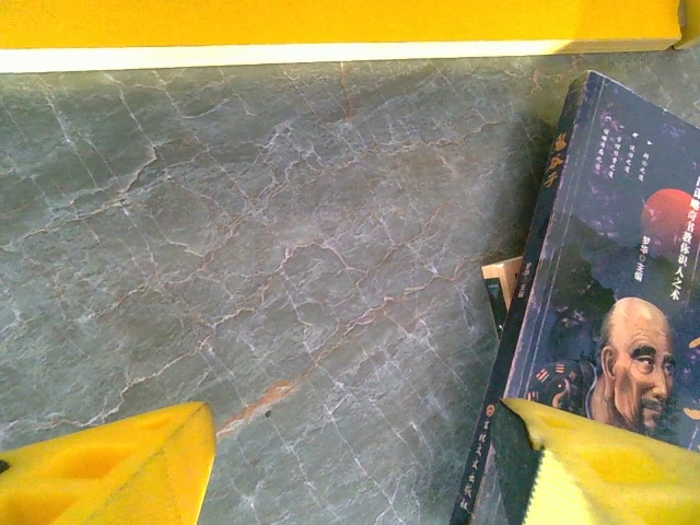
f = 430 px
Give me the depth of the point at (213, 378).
14.7cm
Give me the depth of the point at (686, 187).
19.9cm
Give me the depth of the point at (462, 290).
18.7cm
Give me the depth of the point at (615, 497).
5.7cm
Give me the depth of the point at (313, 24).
16.3cm
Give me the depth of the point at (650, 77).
25.2cm
